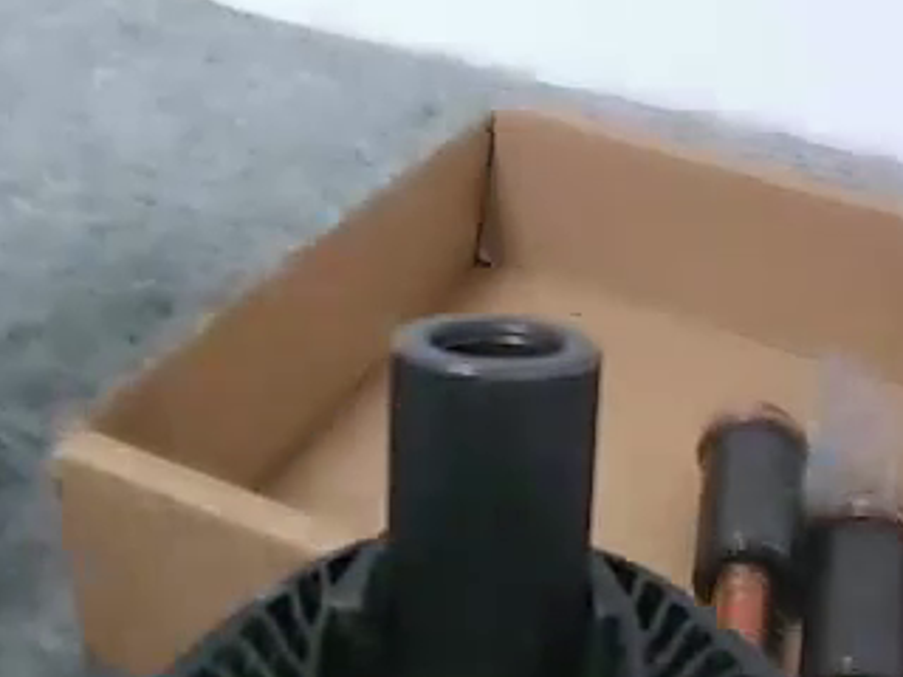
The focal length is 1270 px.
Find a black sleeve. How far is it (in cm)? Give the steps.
Pixel: (486, 486)
Opposite edges: (388, 529), (588, 536)
Apparent size = sqrt((588 - 388)^2 + (536 - 529)^2) = 200 px
True size ≈ 1.8 cm
Depth = focal length * true size / apparent size = 1270 * 1.8 / 200 = 11.4 cm
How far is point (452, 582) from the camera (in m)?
0.109
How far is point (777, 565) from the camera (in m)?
0.204
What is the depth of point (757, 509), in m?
0.212
